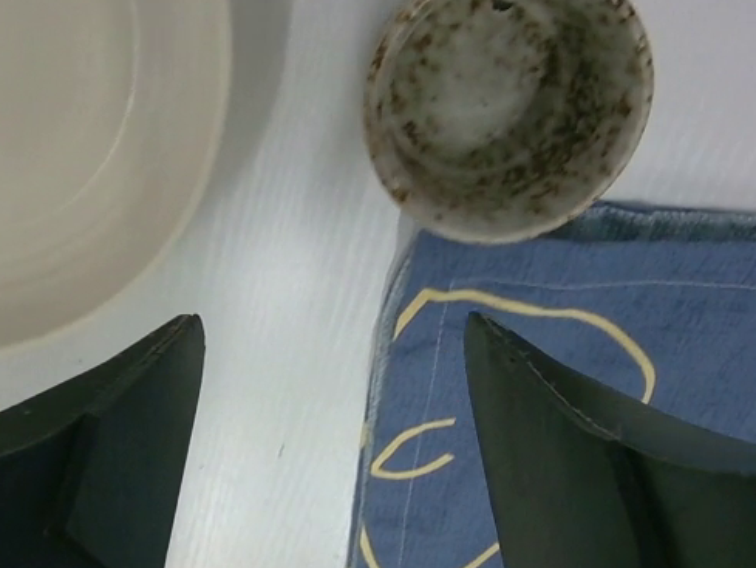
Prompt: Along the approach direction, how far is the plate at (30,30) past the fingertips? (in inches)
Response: 3.0 in

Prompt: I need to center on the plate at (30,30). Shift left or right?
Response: left

